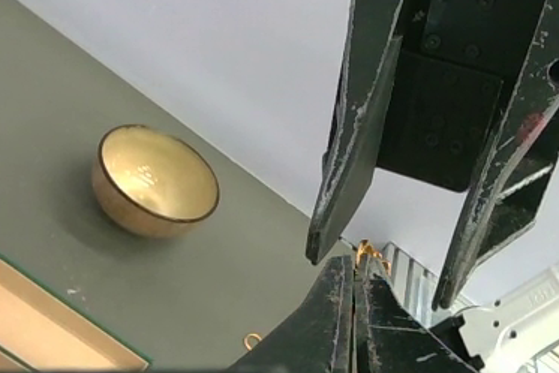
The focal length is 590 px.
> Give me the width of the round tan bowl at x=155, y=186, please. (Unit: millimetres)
127 mm
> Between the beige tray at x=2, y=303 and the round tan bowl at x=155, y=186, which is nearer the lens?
The beige tray
